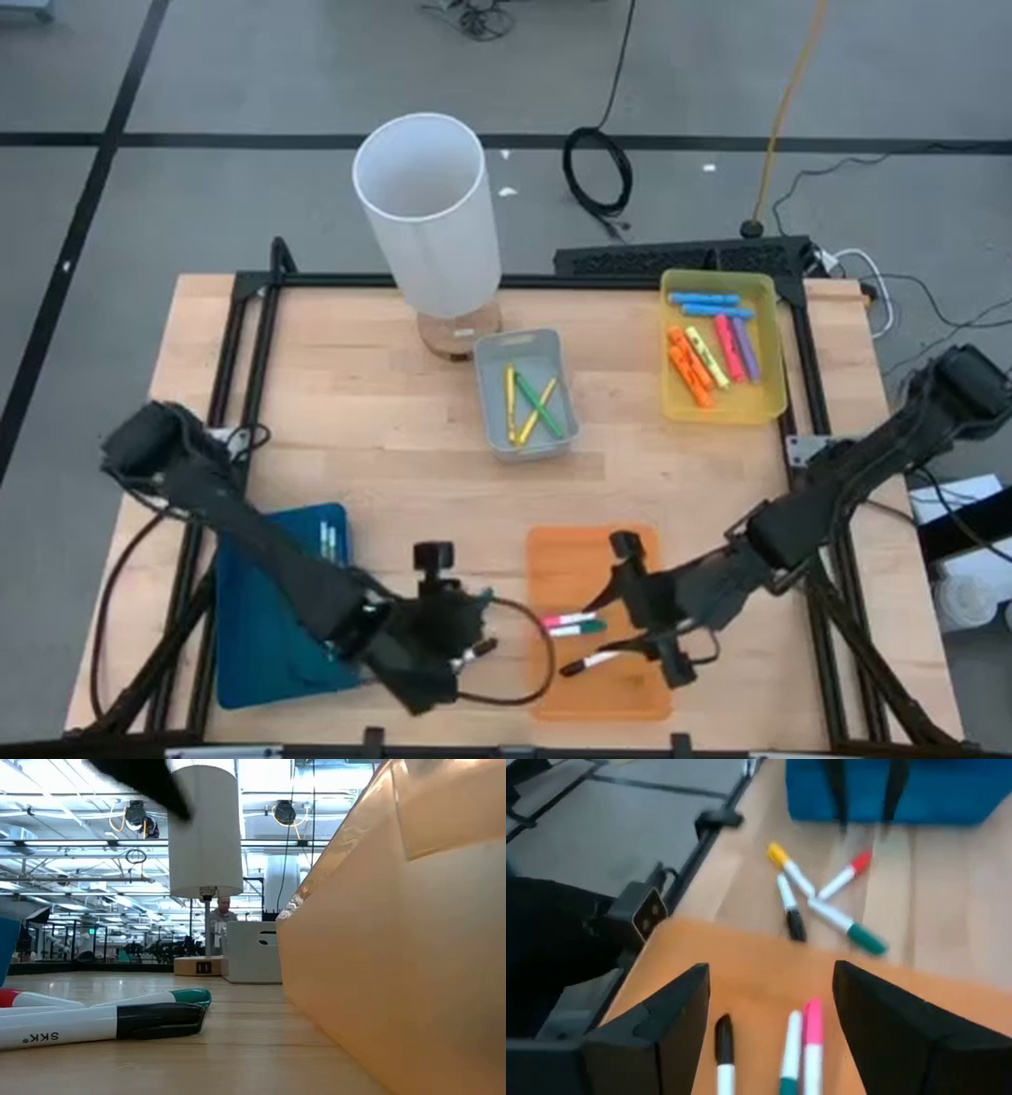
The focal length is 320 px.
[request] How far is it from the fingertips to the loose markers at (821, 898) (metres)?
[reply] 0.231m
